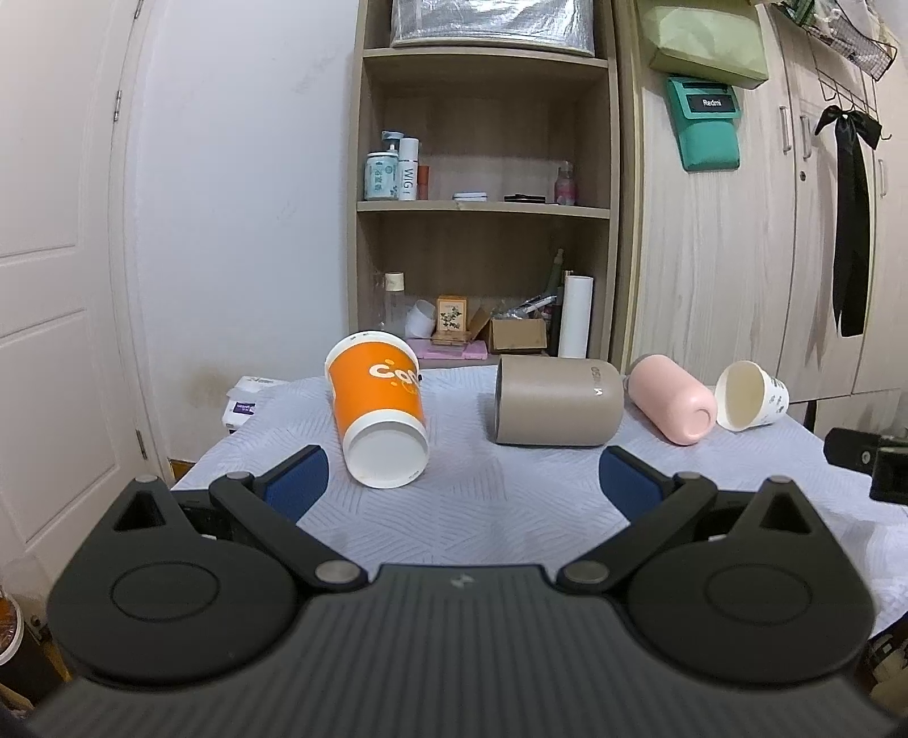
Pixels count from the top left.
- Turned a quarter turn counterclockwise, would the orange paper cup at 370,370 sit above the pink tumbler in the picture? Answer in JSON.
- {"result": "no"}
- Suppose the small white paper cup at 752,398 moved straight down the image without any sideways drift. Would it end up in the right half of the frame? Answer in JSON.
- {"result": "yes"}
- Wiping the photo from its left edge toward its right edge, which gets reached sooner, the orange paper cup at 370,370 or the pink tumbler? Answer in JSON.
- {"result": "the orange paper cup"}
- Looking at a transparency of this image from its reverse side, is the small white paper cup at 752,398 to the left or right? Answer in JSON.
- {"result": "left"}
